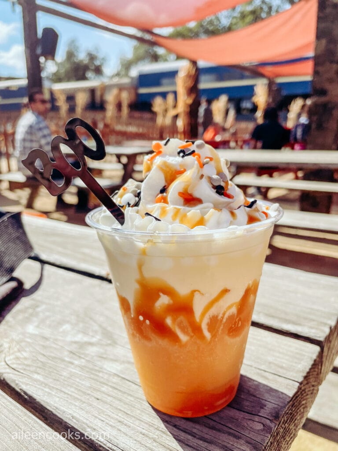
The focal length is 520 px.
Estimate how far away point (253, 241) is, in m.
0.268
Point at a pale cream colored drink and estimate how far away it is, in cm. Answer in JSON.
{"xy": [186, 277], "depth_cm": 25.9}
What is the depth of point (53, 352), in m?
0.320
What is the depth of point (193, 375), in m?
0.274
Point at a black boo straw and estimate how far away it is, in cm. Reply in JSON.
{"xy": [68, 167], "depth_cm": 26.4}
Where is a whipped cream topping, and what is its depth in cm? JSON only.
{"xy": [186, 192], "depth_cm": 30.1}
